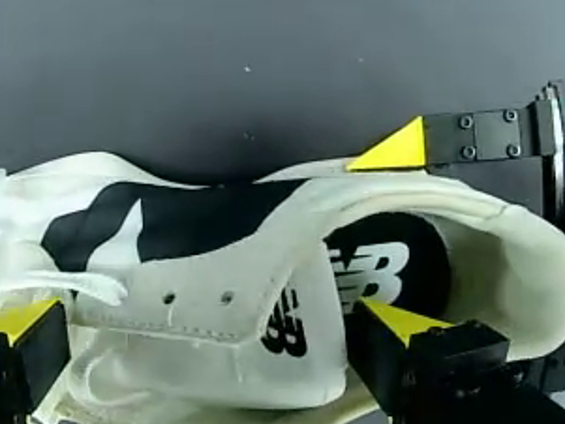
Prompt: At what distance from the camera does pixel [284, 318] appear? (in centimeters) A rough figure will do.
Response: approximately 10 cm

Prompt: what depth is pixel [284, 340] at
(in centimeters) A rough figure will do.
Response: approximately 10 cm

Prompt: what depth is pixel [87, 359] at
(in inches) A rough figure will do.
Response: approximately 4 in

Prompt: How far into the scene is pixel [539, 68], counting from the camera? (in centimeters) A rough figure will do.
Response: approximately 22 cm

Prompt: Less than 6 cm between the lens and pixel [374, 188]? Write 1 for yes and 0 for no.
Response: 0

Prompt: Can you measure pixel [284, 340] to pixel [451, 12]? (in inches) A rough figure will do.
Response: approximately 8 in

